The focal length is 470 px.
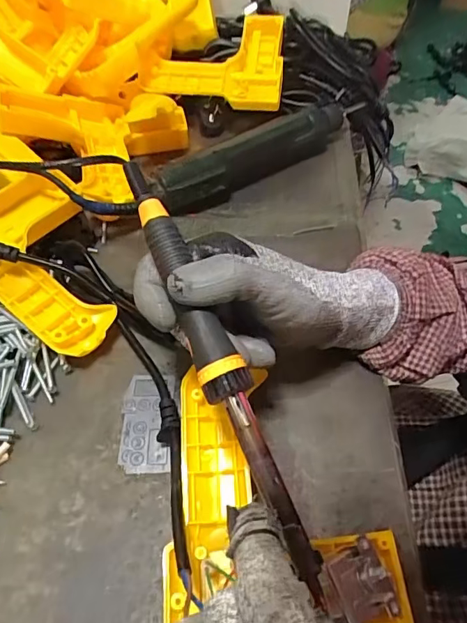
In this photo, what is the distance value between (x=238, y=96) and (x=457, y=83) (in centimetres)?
170.3

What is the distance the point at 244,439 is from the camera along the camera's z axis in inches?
8.65

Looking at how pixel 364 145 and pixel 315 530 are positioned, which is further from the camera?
pixel 364 145

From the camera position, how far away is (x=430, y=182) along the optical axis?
60.59 inches

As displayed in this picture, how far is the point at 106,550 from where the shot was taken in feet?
0.875

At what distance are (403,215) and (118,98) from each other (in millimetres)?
1190

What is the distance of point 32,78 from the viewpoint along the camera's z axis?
1.547 feet

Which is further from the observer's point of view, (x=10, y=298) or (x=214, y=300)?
(x=10, y=298)

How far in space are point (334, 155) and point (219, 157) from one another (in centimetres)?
13.8

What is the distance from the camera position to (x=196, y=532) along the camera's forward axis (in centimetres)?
25.1

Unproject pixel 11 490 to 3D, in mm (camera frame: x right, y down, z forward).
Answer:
(-137, 111, 287)

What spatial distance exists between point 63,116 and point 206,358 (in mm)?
364

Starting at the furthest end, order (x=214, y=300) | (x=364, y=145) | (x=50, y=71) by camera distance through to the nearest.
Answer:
(x=364, y=145)
(x=50, y=71)
(x=214, y=300)

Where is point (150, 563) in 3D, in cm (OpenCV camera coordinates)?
(-4.6, 14.2, 26.2)

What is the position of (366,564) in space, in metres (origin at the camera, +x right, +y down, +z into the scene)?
(0.064, 0.121, 0.223)

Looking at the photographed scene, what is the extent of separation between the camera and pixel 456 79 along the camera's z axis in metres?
1.808

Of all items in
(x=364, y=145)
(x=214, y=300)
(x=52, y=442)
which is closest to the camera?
(x=214, y=300)

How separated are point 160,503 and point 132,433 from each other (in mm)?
49

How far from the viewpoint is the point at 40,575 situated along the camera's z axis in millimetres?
259

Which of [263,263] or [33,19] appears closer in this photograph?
[263,263]

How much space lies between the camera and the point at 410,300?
1.017 feet

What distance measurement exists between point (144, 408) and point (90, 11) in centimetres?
44.4

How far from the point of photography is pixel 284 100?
0.511 m
